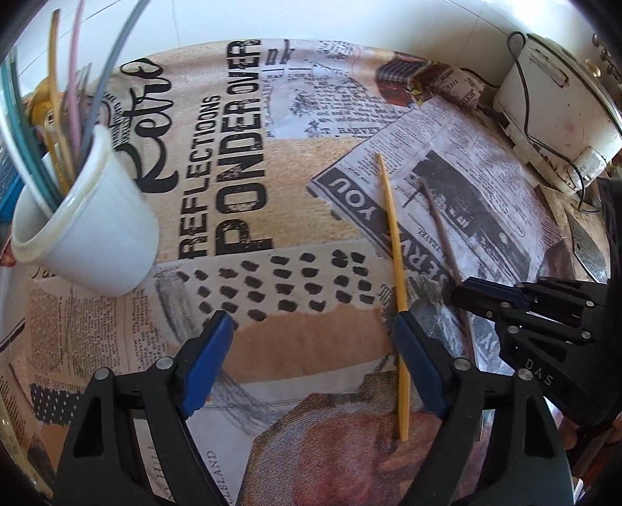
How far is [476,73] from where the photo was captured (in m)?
0.274

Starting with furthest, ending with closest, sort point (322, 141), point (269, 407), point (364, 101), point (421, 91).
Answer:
1. point (421, 91)
2. point (364, 101)
3. point (322, 141)
4. point (269, 407)

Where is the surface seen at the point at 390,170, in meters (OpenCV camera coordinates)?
(0.075, -0.076, 0.210)

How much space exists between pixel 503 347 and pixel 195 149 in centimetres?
28.0

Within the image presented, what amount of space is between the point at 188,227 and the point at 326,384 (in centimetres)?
14.8

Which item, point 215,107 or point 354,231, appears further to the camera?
point 215,107

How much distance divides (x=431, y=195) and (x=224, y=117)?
0.224 metres

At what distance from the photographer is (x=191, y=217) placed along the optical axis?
17.1 cm

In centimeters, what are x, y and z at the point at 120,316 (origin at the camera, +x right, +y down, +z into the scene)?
(-14.0, 4.7, 13.5)

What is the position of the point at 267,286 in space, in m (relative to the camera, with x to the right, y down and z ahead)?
(-0.029, 0.022, 0.157)

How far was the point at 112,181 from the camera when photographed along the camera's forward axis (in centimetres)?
9.2

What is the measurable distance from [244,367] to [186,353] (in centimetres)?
6.4

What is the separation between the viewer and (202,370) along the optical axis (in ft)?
0.255

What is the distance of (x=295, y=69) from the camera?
0.879ft

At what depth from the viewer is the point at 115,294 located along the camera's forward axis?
13.4cm

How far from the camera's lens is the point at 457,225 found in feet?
0.630

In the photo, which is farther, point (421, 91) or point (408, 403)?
point (421, 91)

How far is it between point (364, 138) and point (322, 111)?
5.7 cm

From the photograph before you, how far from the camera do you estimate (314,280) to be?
16.2 centimetres

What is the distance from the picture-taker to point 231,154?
0.199 meters

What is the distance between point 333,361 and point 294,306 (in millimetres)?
44

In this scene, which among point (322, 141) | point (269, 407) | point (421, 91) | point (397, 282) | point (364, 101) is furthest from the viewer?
point (421, 91)

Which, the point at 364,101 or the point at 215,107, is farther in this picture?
the point at 364,101
